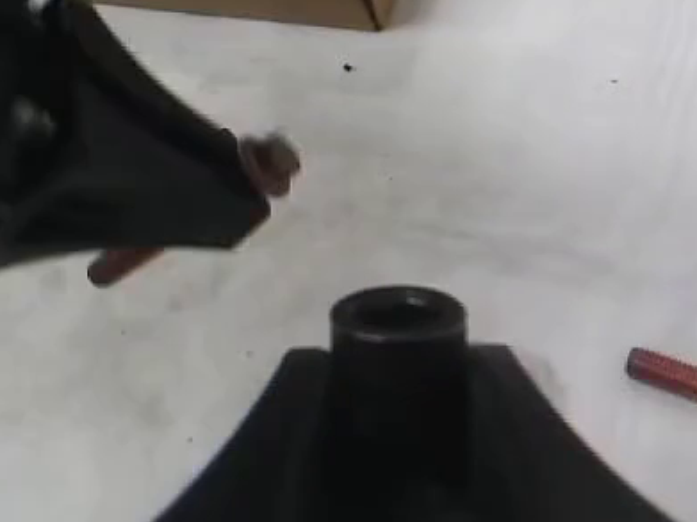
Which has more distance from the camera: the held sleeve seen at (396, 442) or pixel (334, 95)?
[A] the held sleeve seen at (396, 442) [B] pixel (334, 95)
B
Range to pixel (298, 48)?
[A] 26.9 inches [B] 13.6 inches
B
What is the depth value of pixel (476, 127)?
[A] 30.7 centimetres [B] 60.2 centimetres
A
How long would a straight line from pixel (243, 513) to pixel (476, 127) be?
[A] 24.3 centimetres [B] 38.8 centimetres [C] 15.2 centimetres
A
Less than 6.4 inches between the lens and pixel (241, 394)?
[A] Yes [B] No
B
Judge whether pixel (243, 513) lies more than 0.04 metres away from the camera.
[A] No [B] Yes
B
